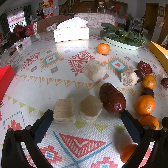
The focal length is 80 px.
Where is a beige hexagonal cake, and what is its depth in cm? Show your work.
Pixel: (90, 108)
Endpoints: (80, 101), (99, 115)
Size in pixels = sqrt((99 - 80)**2 + (115 - 101)**2) = 24 px
True size ~ 2.5 cm
Distance from the camera = focal length * true size / size in pixels = 80 * 2.5 / 24 = 8.3 cm
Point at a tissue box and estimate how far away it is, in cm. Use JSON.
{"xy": [71, 32], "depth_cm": 24.4}
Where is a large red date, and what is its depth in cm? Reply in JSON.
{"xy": [112, 98], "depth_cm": 9.8}
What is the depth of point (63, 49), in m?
0.226
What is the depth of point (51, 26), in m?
0.578
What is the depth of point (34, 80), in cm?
15.0
